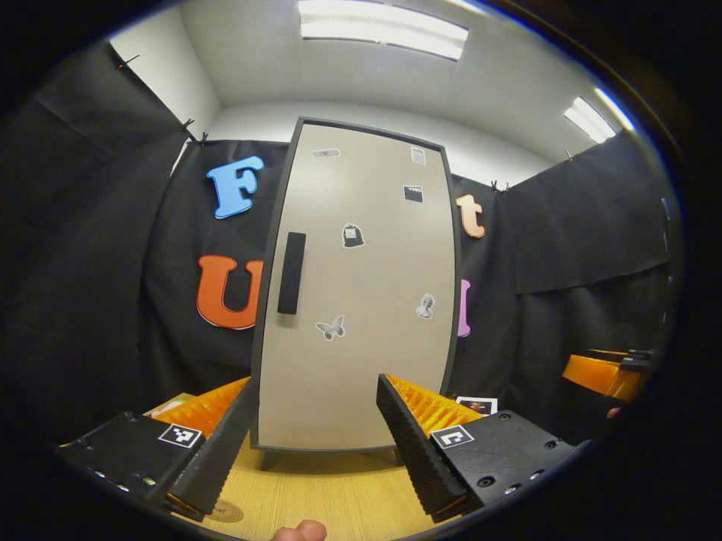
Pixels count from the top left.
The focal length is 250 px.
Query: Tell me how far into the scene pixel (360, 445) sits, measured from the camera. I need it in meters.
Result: 0.362 meters
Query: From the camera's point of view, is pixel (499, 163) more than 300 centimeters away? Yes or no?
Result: no
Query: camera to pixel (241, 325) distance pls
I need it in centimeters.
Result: 73.4 centimeters
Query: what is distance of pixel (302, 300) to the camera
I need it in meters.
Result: 0.390 meters
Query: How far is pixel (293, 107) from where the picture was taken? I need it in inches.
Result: 55.0 inches
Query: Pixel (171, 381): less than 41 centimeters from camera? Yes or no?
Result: no
